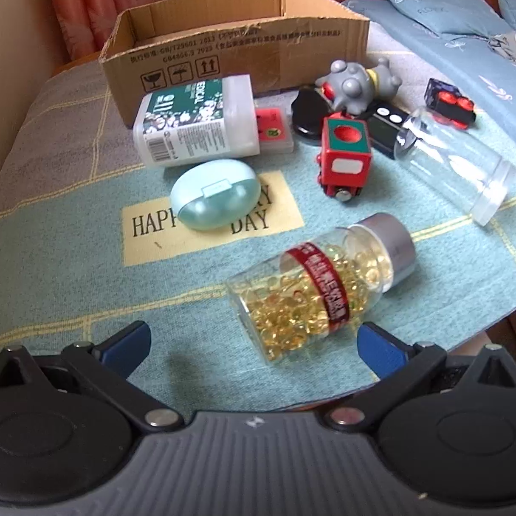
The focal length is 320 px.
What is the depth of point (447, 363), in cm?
8.3
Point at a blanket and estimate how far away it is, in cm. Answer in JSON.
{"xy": [46, 295], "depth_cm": 18.0}
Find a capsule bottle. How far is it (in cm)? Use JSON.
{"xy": [322, 291], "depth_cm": 13.0}
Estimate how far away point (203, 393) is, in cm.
14.6
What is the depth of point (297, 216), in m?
0.206
